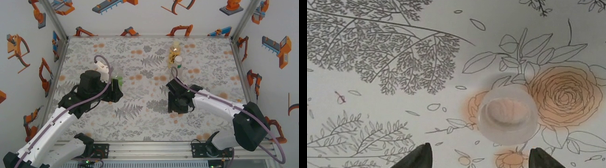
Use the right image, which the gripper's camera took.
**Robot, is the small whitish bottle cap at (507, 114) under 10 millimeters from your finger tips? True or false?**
False

